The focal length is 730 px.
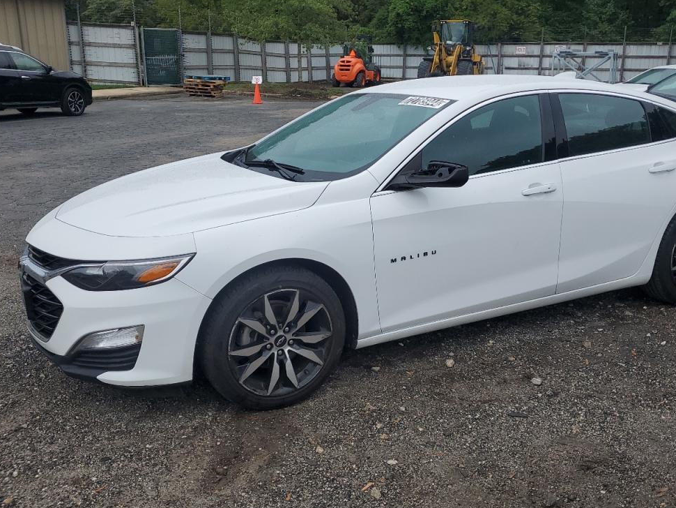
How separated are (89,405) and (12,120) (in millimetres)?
15301

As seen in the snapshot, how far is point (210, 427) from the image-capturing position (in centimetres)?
362

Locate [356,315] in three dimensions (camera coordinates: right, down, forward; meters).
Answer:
(0.10, 0.32, 3.86)

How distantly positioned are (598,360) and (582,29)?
44.4 m

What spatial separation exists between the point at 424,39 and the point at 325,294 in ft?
126

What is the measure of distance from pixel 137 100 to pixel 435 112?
71.8 ft

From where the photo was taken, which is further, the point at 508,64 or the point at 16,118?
the point at 508,64

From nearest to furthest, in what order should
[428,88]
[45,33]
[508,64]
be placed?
[428,88], [45,33], [508,64]

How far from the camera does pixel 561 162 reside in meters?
4.35

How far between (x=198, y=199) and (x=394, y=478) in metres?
1.70

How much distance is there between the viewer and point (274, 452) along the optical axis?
3.40 metres

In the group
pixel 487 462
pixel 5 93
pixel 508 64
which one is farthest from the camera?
pixel 508 64

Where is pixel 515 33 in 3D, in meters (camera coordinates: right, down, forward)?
(10.63, -13.22, 43.04)

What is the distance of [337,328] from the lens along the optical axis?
378 centimetres

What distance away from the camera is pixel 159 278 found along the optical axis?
3384 mm

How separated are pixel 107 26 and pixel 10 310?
26282mm

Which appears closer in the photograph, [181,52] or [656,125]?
[656,125]

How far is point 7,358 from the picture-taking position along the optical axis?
446 cm

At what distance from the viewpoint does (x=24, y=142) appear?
13.4 meters

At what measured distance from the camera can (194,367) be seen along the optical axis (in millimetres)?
3583

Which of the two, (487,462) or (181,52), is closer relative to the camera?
(487,462)

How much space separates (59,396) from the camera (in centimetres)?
397

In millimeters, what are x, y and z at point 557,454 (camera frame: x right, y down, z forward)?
(1006, 920, 3311)
